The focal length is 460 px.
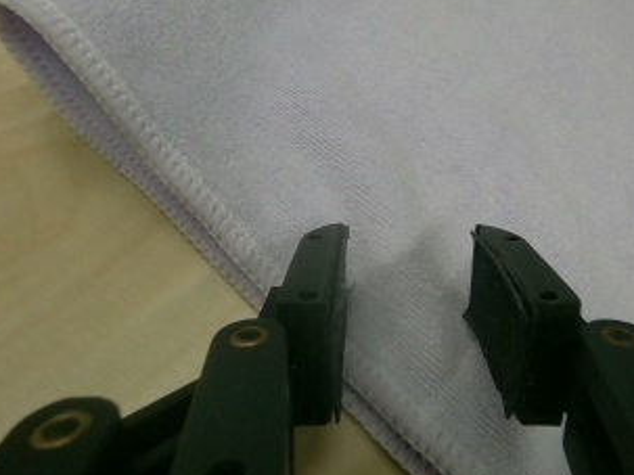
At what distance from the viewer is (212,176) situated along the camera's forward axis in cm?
11.3

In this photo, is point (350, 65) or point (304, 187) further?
point (350, 65)

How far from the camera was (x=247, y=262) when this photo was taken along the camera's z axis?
98 millimetres

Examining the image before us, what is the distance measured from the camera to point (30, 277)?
0.117 m

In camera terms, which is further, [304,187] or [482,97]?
[482,97]

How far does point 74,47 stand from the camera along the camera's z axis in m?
0.103

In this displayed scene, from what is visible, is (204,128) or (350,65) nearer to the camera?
(204,128)

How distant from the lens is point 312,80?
152 millimetres

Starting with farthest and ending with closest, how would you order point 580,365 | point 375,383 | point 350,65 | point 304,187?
point 350,65, point 304,187, point 375,383, point 580,365

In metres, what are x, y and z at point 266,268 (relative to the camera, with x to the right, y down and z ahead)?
(-0.010, 0.007, 0.098)

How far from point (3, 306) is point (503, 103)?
0.173m

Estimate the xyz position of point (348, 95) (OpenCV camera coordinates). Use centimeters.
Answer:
(1.1, -4.8, 15.3)

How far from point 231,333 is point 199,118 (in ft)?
0.242

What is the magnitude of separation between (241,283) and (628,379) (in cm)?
7.3

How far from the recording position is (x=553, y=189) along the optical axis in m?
0.158

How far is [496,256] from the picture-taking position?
83 millimetres

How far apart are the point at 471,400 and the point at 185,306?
7.2 centimetres

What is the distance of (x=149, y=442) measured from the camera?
0.210ft

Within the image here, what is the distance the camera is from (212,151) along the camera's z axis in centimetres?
11.9

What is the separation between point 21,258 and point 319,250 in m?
0.078

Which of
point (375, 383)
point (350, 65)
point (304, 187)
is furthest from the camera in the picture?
point (350, 65)

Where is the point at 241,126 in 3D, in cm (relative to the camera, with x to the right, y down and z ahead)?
(-2.0, -3.1, 12.8)

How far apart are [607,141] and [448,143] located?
0.076 meters
